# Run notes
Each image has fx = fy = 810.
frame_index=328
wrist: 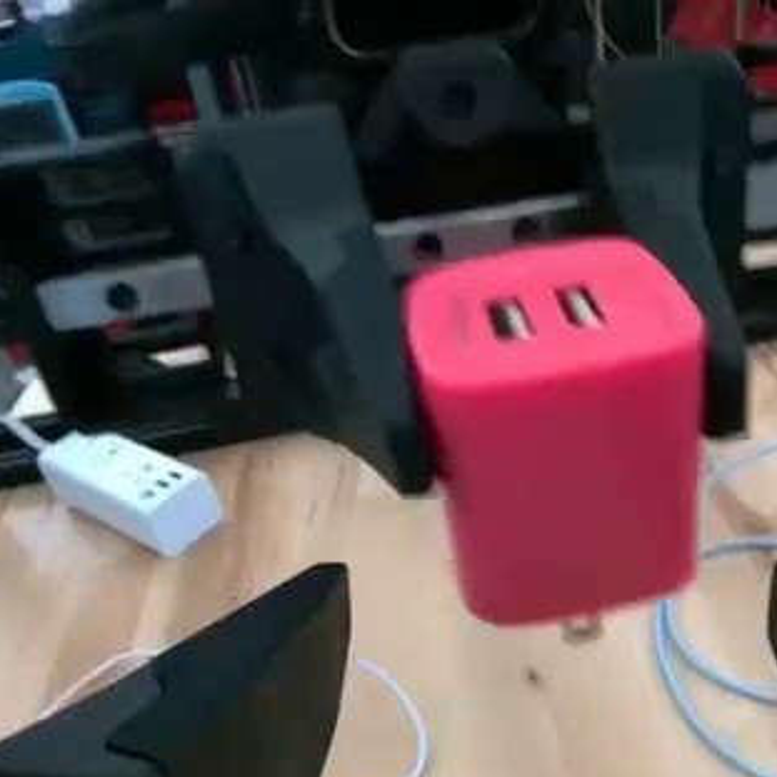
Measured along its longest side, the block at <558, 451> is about 0.047 m.
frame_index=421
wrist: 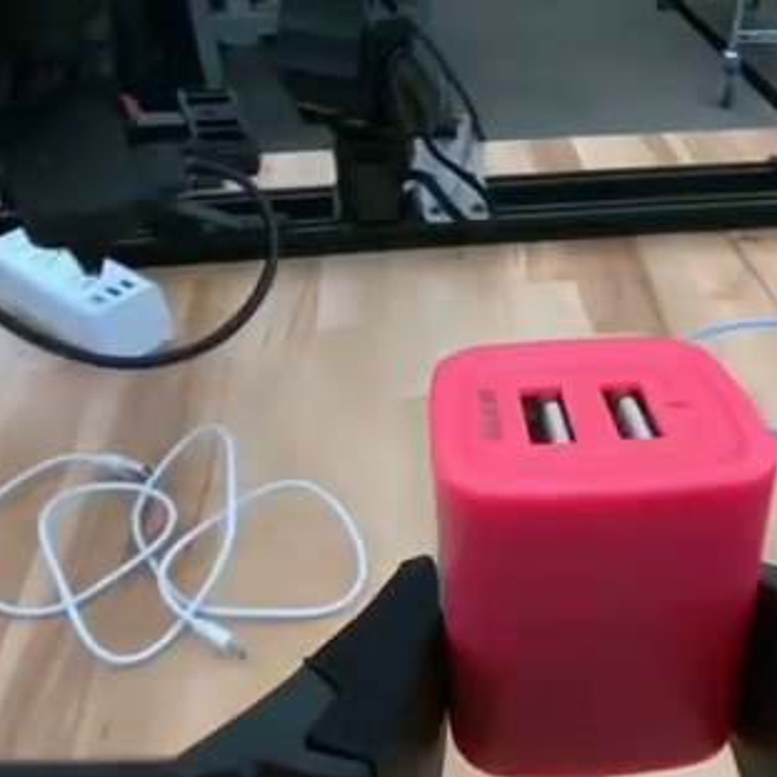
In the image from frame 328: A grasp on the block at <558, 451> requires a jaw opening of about 0.031 m.
